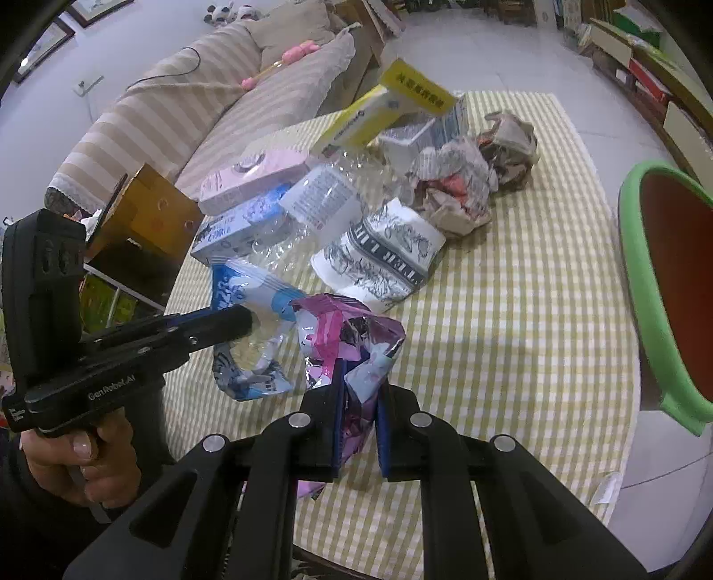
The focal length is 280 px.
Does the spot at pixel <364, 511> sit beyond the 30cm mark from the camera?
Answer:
nope
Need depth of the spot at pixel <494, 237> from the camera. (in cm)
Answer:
Its depth is about 19.7cm.
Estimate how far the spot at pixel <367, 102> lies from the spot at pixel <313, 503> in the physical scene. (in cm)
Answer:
About 33.3cm apart.
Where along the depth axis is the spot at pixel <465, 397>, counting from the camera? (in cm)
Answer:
Depth: 16.4cm.
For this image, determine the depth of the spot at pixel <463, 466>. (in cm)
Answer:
It's about 5.7cm away.
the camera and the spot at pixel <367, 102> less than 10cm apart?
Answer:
nope
